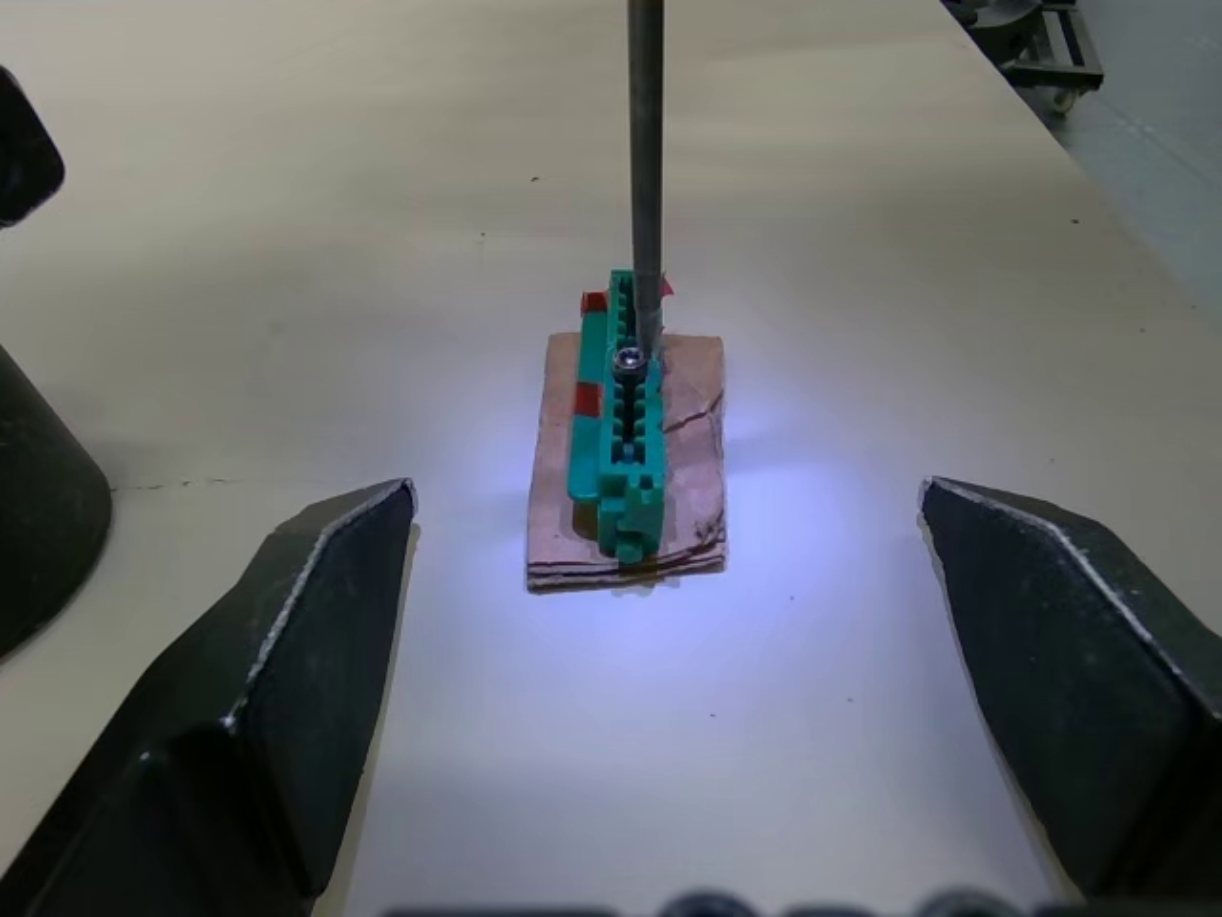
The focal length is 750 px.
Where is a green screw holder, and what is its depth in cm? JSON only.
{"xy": [617, 447], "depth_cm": 9.5}
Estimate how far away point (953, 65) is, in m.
0.211
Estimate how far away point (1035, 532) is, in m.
0.076
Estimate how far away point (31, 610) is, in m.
0.095
